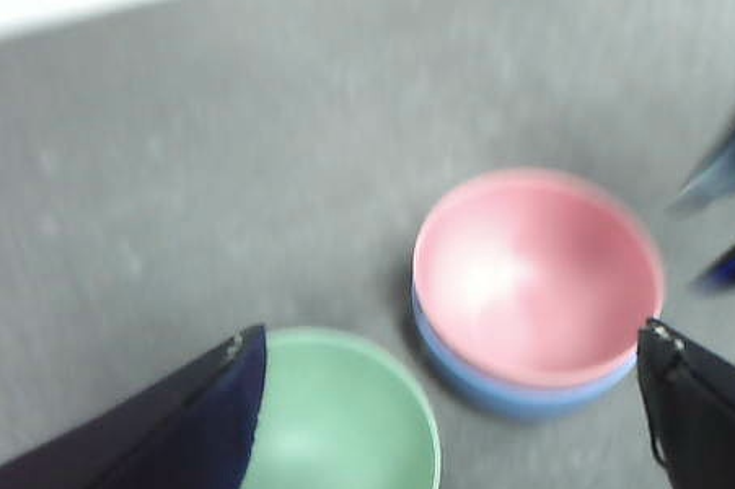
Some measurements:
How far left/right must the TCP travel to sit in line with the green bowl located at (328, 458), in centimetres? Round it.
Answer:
Left 7cm
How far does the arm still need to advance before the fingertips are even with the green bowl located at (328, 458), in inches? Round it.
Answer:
Roughly 9in
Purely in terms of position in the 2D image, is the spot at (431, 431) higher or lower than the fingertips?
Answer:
Lower
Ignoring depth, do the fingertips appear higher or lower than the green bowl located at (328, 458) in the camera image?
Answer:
Higher
